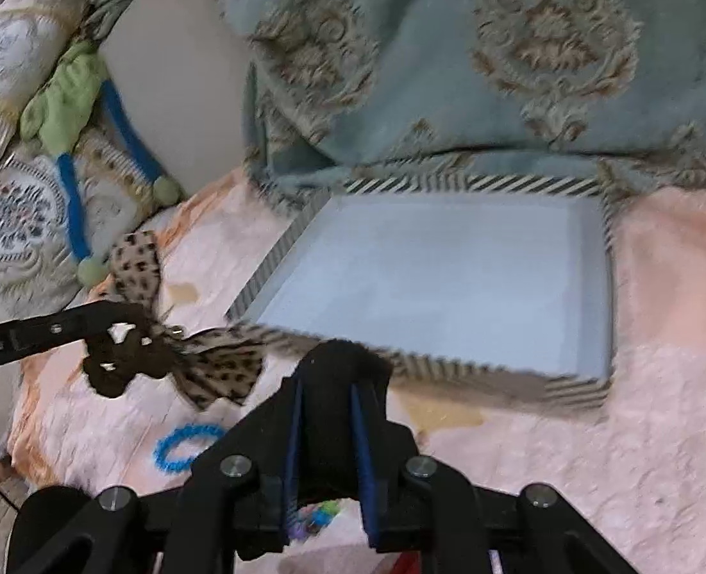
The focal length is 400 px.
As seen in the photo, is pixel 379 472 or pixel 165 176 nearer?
pixel 379 472

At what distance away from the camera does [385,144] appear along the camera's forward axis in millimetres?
479

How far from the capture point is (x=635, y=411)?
192 millimetres

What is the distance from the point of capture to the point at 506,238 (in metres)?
0.348

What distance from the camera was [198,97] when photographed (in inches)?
26.09

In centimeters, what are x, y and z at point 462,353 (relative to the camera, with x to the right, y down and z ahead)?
(8.0, 4.8, 27.5)

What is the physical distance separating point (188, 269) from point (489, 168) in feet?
1.365

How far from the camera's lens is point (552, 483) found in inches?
7.20

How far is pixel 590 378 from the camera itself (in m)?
0.189

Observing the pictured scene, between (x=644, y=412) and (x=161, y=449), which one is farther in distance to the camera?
(x=161, y=449)

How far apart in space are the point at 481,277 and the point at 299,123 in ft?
1.063

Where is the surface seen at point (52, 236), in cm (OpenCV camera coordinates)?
(-61.3, -10.6, 62.8)

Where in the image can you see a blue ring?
(184, 443)

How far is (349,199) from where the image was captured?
0.475m

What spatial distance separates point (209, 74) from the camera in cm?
61.8

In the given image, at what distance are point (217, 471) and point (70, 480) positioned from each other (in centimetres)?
36.2

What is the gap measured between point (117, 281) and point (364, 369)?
0.192 m

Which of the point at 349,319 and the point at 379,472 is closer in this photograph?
the point at 379,472
